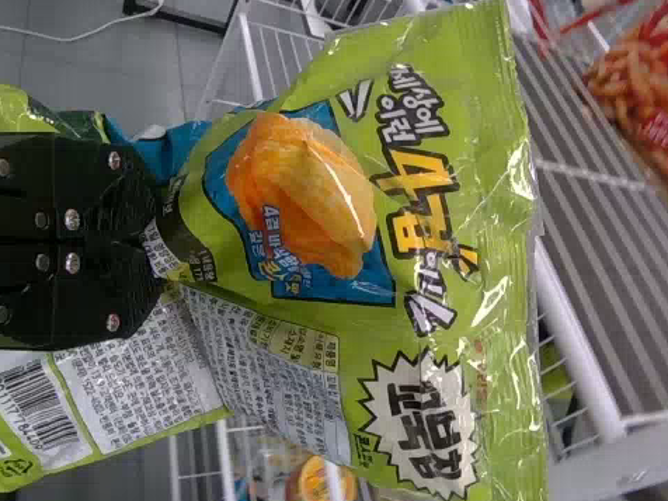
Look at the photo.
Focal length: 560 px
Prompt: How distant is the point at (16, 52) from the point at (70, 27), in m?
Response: The direct distance between the point at (70, 27) and the point at (16, 52) works out to 0.186 m.

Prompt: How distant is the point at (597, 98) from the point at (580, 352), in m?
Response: The direct distance between the point at (580, 352) and the point at (597, 98) works out to 0.284 m.

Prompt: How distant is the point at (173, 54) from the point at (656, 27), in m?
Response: The direct distance between the point at (656, 27) and the point at (173, 54) works out to 1.455 m.

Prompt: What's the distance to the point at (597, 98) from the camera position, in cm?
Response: The point at (597, 98) appears at a camera distance of 46.0 cm.

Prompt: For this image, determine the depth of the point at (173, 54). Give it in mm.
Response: Seen from the camera, the point at (173, 54) lies at a depth of 1614 mm.

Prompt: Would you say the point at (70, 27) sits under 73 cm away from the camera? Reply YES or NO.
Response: NO

